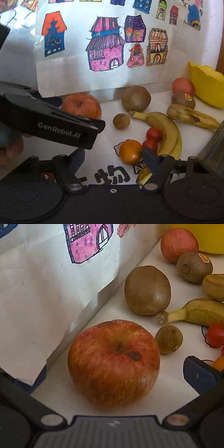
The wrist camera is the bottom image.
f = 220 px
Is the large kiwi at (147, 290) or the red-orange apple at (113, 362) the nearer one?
the red-orange apple
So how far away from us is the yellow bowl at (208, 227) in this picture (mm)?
372 mm
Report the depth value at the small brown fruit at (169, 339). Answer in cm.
19.6 cm
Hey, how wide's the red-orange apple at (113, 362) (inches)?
2.5 in
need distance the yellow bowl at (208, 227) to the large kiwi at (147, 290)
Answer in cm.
24.5 cm
